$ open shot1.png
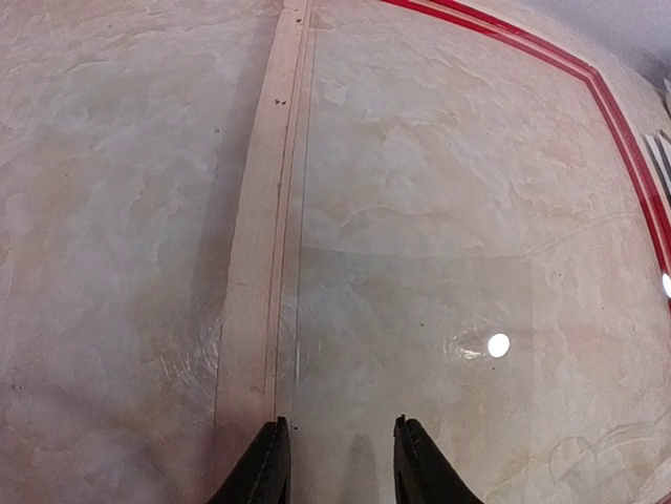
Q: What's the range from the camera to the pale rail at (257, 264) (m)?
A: Approximately 0.15 metres
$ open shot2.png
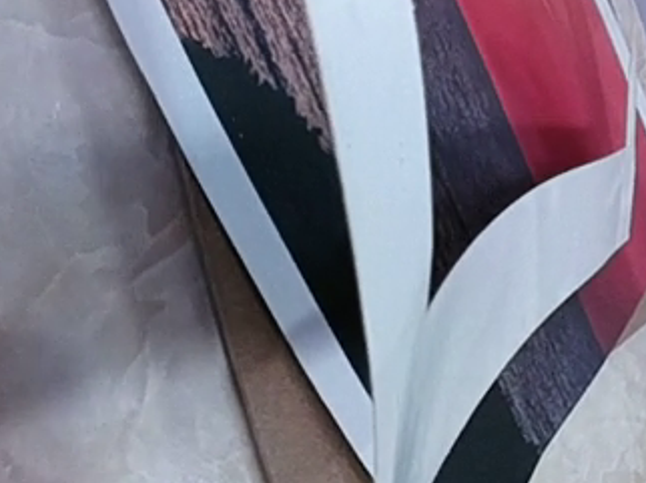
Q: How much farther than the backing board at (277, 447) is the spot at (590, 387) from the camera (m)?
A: Approximately 0.12 metres
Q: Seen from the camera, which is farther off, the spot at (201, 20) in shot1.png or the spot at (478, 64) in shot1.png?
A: The spot at (478, 64) in shot1.png
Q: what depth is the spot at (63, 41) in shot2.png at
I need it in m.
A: Approximately 0.17 metres
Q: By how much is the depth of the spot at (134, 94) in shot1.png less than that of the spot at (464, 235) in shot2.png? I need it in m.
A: 0.08 metres
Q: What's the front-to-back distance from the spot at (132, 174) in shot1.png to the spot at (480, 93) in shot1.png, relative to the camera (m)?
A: Approximately 0.08 metres
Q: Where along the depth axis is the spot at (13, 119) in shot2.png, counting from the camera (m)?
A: Approximately 0.16 metres
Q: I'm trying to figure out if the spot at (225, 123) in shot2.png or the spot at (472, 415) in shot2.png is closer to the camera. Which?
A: The spot at (225, 123) in shot2.png
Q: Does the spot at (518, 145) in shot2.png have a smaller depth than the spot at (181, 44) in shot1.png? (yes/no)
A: No
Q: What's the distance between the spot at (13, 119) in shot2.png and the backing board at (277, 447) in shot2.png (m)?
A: Approximately 0.11 metres
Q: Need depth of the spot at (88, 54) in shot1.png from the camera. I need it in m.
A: Approximately 0.17 metres
